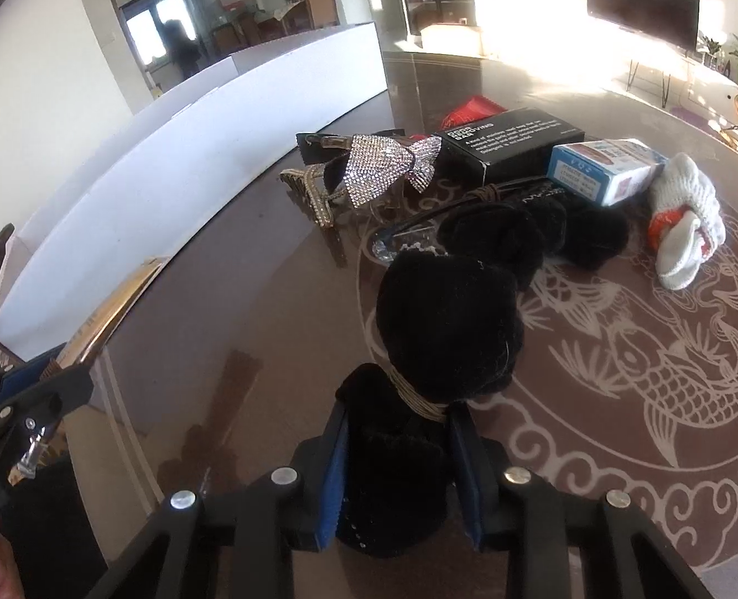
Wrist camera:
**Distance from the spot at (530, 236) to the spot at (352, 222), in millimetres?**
~121mm

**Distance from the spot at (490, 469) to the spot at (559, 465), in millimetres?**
~58mm

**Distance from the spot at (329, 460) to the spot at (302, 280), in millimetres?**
~128mm

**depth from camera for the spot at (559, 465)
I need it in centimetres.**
~10.7cm

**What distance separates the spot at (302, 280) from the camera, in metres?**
~0.196m

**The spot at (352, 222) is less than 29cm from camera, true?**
yes

